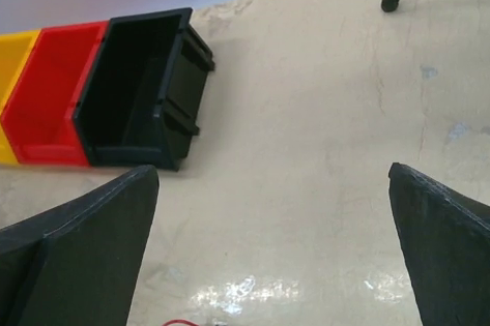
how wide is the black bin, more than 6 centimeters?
yes
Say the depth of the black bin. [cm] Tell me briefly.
It's 52.7 centimeters away.
